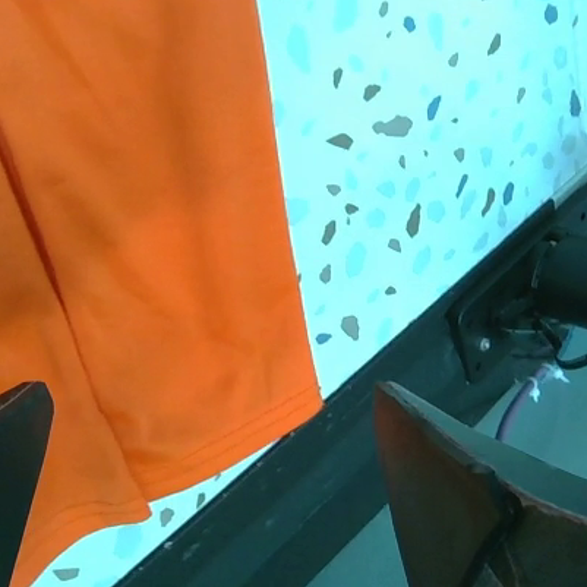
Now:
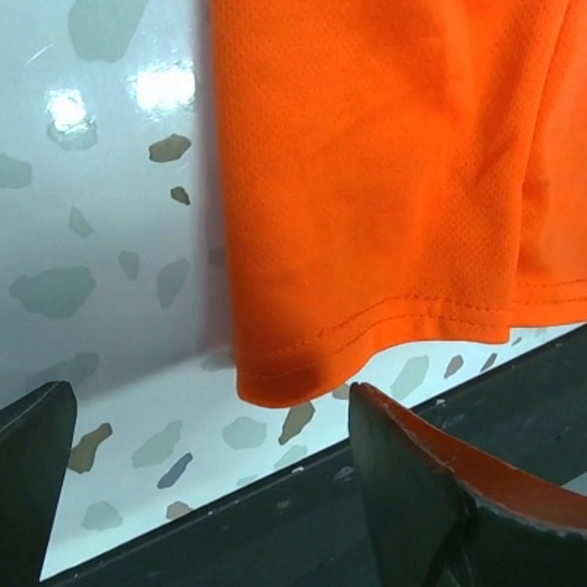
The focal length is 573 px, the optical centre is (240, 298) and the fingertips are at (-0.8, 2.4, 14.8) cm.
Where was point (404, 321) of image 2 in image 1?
[75, 523]
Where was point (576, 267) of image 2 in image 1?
[195, 440]
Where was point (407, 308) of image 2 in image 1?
[74, 514]
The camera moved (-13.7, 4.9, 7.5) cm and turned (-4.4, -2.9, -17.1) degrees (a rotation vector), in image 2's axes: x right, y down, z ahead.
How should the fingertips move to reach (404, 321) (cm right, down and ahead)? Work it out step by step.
Match in image 1: (75, 523)
Lens distortion: small
Without the rotation = (75, 523) rotated by (4.4, 2.9, 17.1) degrees = (59, 420)
Parallax in x = 59 - 404 = -345 px
Pixels from centre = 59 - 240 = -181 px
Depth = (focal length * move right - pixels from centre * move ahead) / parallax = (573 * (-13.7) - (-181) * 7.5) / (-345) = (-7850.1 - (-1357.5)) / (-345) = -6492.6 / (-345) = 18.8 cm
Right of the camera = (x - centre x) * depth / focal length = (404 - 240) * 18.8 / 573 = 5.4 cm
Down from the camera = (y - centre y) * depth / focal length = (321 - 298) * 18.8 / 573 = 0.8 cm
From the fingertips = (right, down, depth) - fingertips = (5.4, 0.8, 18.8) - (-0.8, 2.4, 14.8) = (6.2, -1.6, 4.0) cm
If I closed now, would that point be between the fingertips? no
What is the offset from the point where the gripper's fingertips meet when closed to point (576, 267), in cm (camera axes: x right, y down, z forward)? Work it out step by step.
Match in image 1: (195, 440)
Lens distortion: small
Without the rotation = (195, 440) rotated by (4.4, 2.9, 17.1) degrees = (192, 379)
Parallax in x = 192 - 576 = -384 px
Pixels from centre = 192 - 240 = -48 px
Depth = (focal length * move right - pixels from centre * move ahead) / parallax = (573 * (-13.7) - (-48) * 7.5) / (-384) = (-7850.1 - (-360)) / (-384) = -7490.1 / (-384) = 19.5 cm
Right of the camera: about 11.6 cm
Down from the camera: about -1.1 cm
From the fingertips = (right, down, depth) - fingertips = (11.6, -1.1, 19.5) - (-0.8, 2.4, 14.8) = (12.4, -3.5, 4.7) cm
If I closed now, would that point be between the fingertips? no
